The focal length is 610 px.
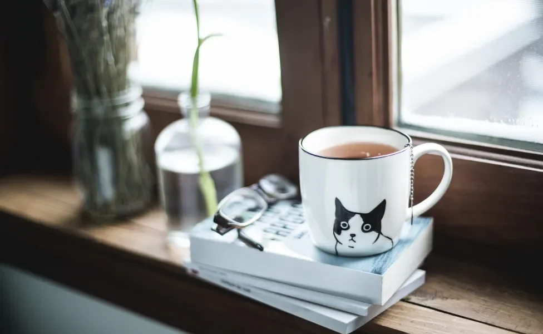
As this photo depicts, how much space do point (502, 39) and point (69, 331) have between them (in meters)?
0.80

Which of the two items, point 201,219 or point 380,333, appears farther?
point 201,219

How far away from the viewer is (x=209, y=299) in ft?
2.46

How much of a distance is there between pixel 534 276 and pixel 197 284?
0.39 meters

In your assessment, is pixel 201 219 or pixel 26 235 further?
pixel 26 235

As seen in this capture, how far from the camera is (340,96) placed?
76 cm

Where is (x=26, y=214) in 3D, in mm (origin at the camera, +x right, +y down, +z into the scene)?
(-377, 73, 938)

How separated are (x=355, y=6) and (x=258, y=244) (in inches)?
11.7

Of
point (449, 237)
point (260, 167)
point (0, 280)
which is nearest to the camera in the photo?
point (449, 237)

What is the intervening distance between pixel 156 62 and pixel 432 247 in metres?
0.54

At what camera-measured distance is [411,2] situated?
70 cm

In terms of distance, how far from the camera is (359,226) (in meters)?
0.60

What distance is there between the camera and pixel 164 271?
0.79 meters

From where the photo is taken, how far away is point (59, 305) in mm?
997

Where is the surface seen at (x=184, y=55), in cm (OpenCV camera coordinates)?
(-14, -18, 96)

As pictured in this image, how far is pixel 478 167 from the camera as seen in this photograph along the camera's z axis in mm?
680

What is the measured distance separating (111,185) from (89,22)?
229 mm

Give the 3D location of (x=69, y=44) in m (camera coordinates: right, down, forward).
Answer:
(-0.26, -0.16, 0.80)

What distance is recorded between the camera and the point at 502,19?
645 millimetres

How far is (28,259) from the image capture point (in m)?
0.98

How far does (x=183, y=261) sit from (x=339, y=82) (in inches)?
11.3

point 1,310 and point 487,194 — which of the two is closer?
point 487,194

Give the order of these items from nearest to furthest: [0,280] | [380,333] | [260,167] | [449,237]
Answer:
[380,333] < [449,237] < [260,167] < [0,280]
